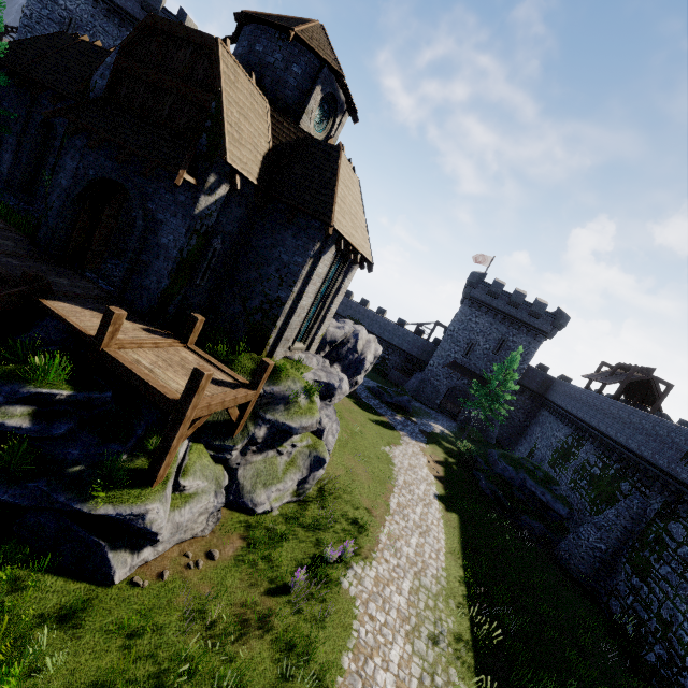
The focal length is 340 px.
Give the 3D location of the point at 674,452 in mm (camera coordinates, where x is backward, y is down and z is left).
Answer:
(-18531, 5820, -17807)

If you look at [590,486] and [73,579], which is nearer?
[73,579]

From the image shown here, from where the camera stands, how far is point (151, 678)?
21.5 feet

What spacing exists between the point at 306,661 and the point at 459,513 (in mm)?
14020

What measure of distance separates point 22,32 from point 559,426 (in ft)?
191

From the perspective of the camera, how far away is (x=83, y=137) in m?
12.2

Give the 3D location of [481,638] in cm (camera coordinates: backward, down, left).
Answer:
(-1170, 1000, -466)

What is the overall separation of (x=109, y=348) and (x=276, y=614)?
811 cm

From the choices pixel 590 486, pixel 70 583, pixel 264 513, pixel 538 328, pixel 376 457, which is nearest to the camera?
pixel 70 583

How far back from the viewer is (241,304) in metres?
14.0

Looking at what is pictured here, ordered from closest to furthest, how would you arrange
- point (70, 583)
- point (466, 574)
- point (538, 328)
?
point (70, 583) < point (466, 574) < point (538, 328)

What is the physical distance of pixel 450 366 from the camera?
42.2m

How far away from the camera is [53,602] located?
6875 millimetres

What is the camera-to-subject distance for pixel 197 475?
9883mm

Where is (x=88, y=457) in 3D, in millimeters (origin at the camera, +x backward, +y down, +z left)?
(-7973, 2628, 5917)

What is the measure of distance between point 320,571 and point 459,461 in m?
20.5

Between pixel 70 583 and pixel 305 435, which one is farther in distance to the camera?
pixel 305 435

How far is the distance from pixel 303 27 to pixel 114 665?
2057 cm

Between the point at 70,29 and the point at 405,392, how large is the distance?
140 ft

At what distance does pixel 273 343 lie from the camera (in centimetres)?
1422

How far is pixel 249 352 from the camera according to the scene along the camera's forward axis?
1354cm

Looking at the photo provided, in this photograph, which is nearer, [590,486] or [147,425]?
[147,425]

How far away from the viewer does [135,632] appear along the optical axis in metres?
7.10
